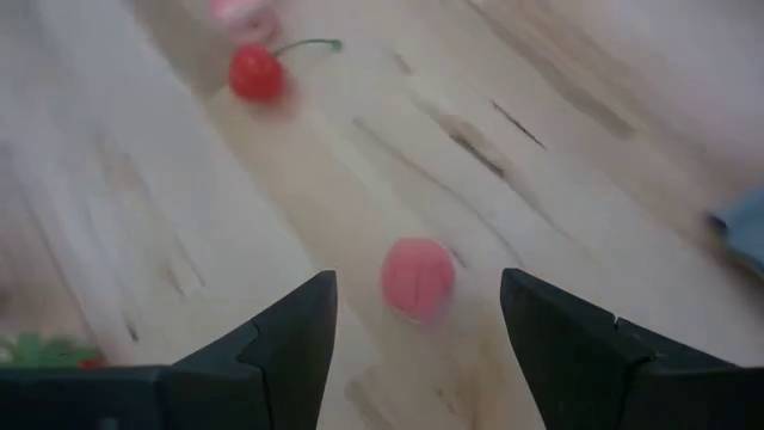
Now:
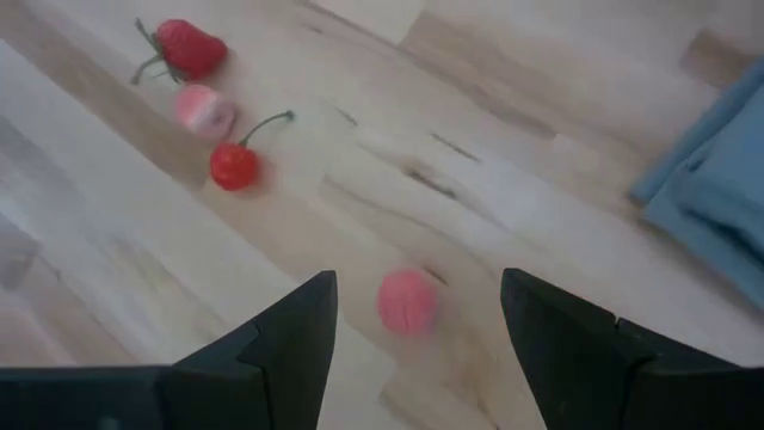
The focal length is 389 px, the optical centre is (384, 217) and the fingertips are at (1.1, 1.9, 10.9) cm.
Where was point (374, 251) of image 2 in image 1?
[391, 212]
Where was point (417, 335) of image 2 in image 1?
[421, 316]
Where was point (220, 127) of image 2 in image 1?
[255, 33]
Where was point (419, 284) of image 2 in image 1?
[436, 260]
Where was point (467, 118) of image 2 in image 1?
[537, 96]
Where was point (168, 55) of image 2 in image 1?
out of view
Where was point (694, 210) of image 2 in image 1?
out of view
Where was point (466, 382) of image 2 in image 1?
[461, 390]
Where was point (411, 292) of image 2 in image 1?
[425, 267]
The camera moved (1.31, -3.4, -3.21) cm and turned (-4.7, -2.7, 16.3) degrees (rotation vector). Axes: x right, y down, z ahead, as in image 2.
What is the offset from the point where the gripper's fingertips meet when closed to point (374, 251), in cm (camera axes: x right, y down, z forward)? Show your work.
Match in image 1: (391, 212)
Lens distortion: small
Corrected for the turn = (391, 212) rotated by (4.7, 2.7, -16.3) degrees = (403, 176)
Disparity in y = 176 - 251 = -75 px
Pixels from centre = 176 - 217 = -41 px
Depth = (focal length * move down - pixels from centre * move ahead) / disparity = (389 * (-3.4) - (-41) * (-3.21)) / (-75) = (-1322.6 - 131.61) / (-75) = -1454.21 / (-75) = 19.4 cm
Right of the camera = (x - centre x) * depth / focal length = (374 - 384) * 19.4 / 389 = -0.5 cm
Down from the camera = (y - centre y) * depth / focal length = (251 - 217) * 19.4 / 389 = 1.7 cm
From the fingertips = (right, down, depth) - fingertips = (-0.5, 1.7, 19.4) - (1.1, 1.9, 10.9) = (-1.6, -0.2, 8.5) cm
Would the fingertips close on that exact spot? no
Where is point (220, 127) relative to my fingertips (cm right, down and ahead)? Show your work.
Match in image 1: (255, 33)
Lens distortion: small
Corrected for the turn = (255, 33) rotated by (4.7, 2.7, -16.3) degrees = (219, 39)
Disparity in y = 39 - 127 = -88 px
Pixels from centre = 39 - 217 = -178 px
Depth = (focal length * move down - pixels from centre * move ahead) / disparity = (389 * (-3.4) - (-178) * (-3.21)) / (-88) = (-1322.6 - 571.38) / (-88) = -1893.98 / (-88) = 21.5 cm
Right of the camera = (x - centre x) * depth / focal length = (220 - 384) * 21.5 / 389 = -9.1 cm
Down from the camera = (y - centre y) * depth / focal length = (127 - 217) * 21.5 / 389 = -5.0 cm
From the fingertips = (right, down, depth) - fingertips = (-9.1, -5.0, 21.5) - (1.1, 1.9, 10.9) = (-10.2, -6.9, 10.6) cm
Would the fingertips close on that exact spot? no
